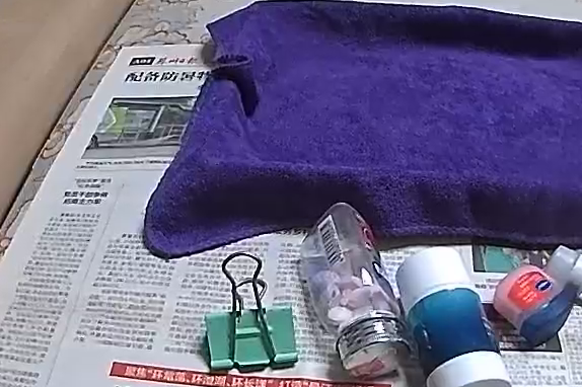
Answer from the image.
**Question:** To set a sponge in the opposite half of the image from the part of the purple towel located at <455, 122>, should the robot put it in the left or right half?
**Answer:** Left

**Question:** If I drag the green binder clip straight away from the bottle located at <349, 291>, which way does it move in the image, right or left?
**Answer:** Left

**Question:** In a mirror-image copy of this picture, where would the bottle located at <349, 291> be relative to the green binder clip: left or right?
**Answer:** Left

